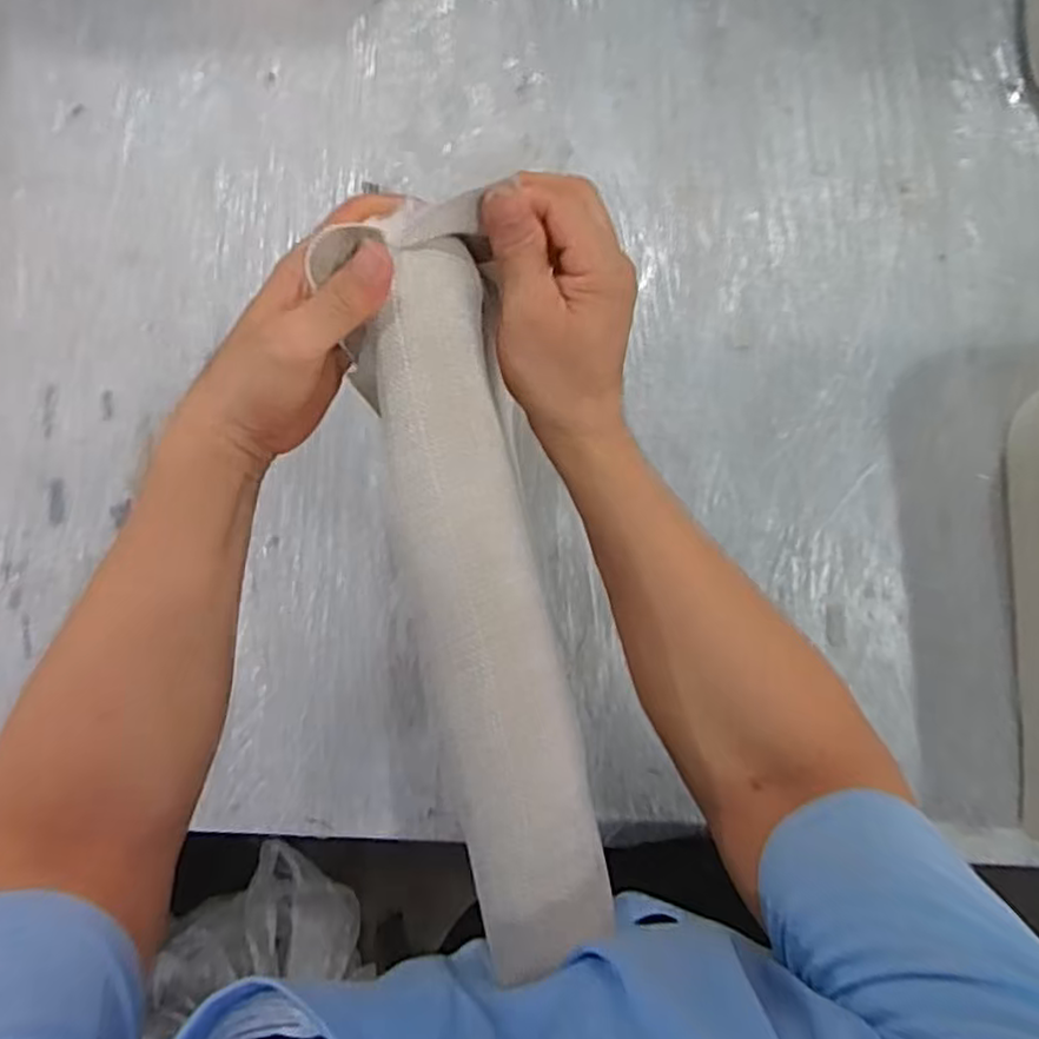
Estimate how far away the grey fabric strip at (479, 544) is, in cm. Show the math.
Endpoints: (388, 218), (535, 977)
Actual size ≈ 37.9 cm
Size in pixels = √((535 - 388)² + (977 - 218)²) = 773 px
Focal length ≈ 780 px
Distance = focal length × actual size / size in pixels = 780 × 37.9 / 773 = 38.2 cm
